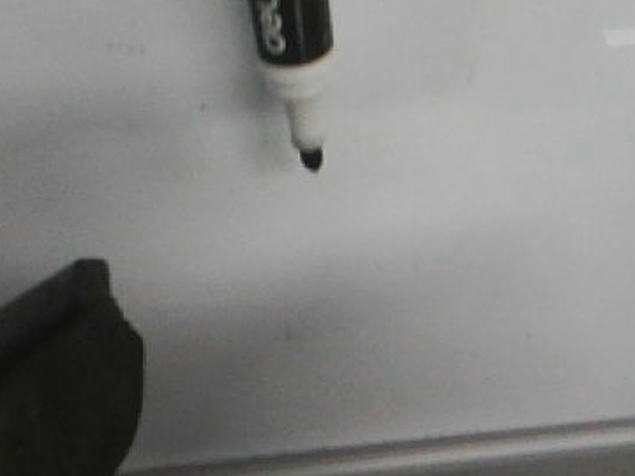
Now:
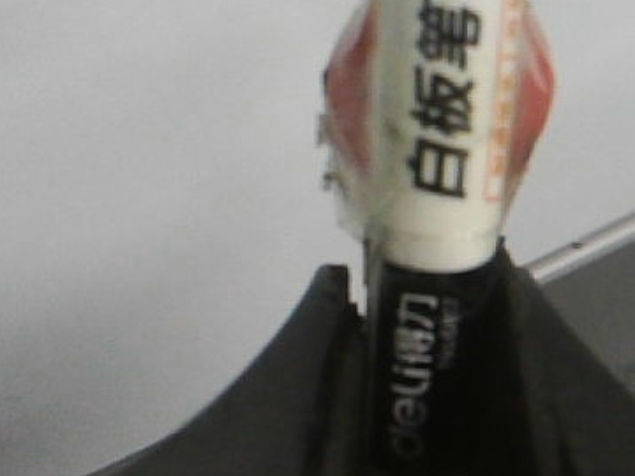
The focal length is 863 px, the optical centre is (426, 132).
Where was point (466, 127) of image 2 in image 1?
moved
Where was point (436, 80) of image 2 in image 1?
moved
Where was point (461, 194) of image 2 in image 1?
moved
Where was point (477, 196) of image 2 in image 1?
moved
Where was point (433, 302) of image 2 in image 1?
moved
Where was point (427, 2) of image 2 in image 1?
moved
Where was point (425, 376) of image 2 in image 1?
moved
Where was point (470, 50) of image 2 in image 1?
moved
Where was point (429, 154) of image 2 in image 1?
moved
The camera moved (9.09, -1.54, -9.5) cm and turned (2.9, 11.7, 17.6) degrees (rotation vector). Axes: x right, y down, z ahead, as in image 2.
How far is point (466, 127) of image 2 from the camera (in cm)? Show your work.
Match in image 1: it moved, so can't triangulate
Estimated depth ≈ 8.7 cm
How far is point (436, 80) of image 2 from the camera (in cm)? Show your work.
Match in image 1: it moved, so can't triangulate
Estimated depth ≈ 8.5 cm
